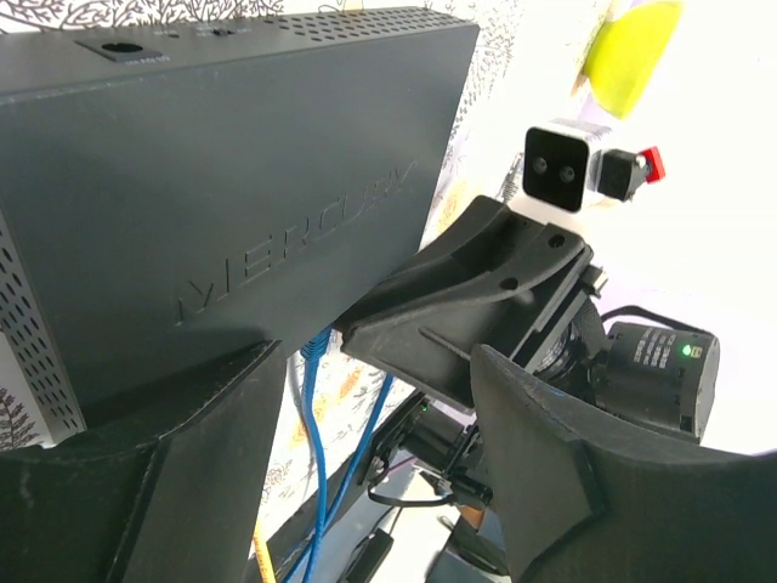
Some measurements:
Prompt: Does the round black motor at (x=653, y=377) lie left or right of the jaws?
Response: In this image, the round black motor at (x=653, y=377) sits on the gripper's right.

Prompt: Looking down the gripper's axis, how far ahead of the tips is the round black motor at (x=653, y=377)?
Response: The remaining forward travel before the fingers are even with the round black motor at (x=653, y=377) is 4.9 centimeters.

